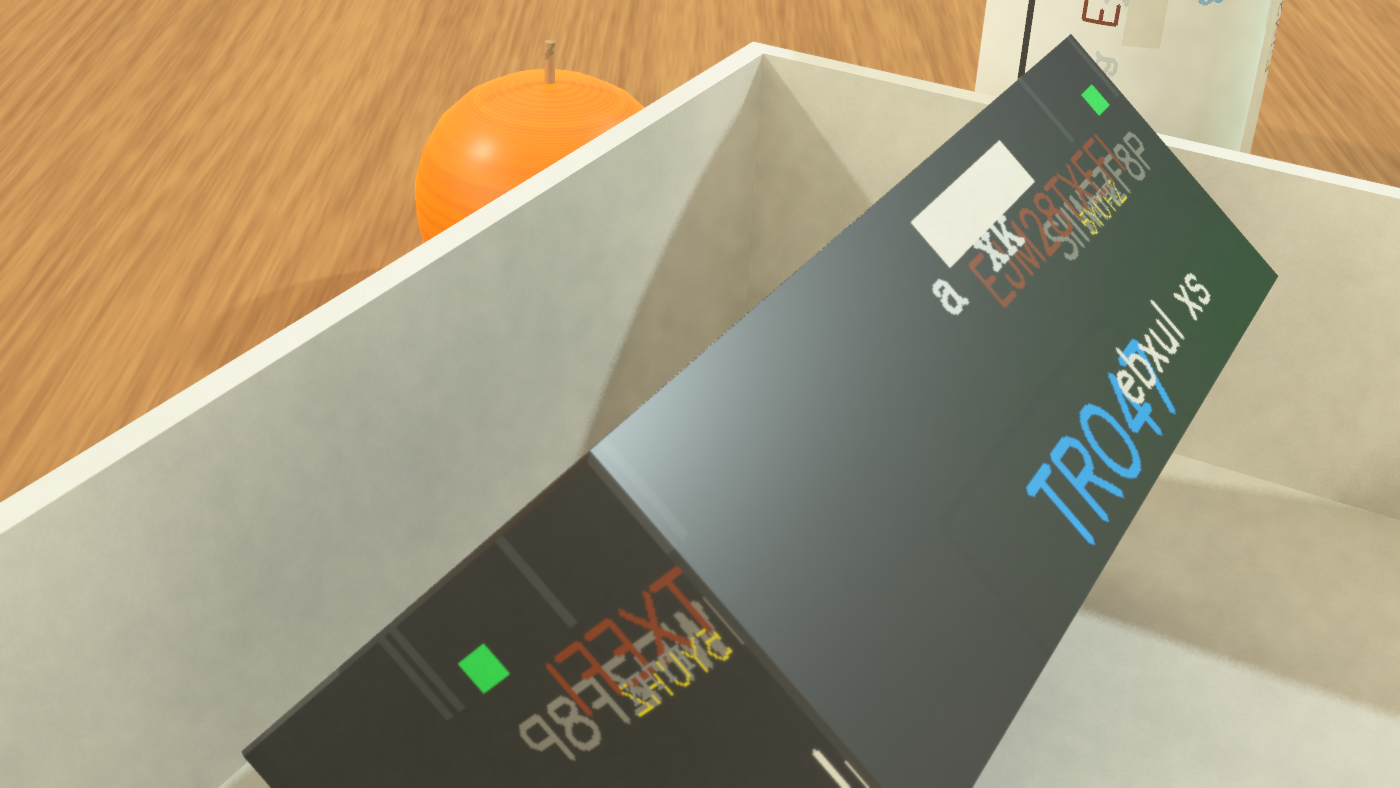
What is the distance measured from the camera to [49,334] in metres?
0.44

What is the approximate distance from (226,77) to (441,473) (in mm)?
298

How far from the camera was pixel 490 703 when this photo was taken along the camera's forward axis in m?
0.22

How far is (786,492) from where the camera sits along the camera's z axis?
214 millimetres

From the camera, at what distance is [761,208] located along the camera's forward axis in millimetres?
433

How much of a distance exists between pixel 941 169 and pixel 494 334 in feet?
0.34

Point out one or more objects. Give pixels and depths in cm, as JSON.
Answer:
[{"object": "box", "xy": [834, 495], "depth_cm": 21.9}]

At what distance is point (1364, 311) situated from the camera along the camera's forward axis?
372 millimetres

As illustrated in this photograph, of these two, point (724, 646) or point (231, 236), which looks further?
point (231, 236)

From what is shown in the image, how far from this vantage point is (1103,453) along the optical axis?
26.1 centimetres

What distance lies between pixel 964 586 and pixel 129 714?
0.436ft

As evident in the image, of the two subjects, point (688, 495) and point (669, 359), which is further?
point (669, 359)

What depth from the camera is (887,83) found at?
402mm

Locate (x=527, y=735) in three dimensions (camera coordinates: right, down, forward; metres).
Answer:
(-0.021, 0.043, 0.222)

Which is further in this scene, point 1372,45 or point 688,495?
point 1372,45

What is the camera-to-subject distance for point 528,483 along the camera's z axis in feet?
1.21

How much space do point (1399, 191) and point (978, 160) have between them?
12.6 centimetres

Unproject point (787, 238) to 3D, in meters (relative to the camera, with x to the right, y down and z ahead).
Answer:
(0.021, -0.038, 0.433)
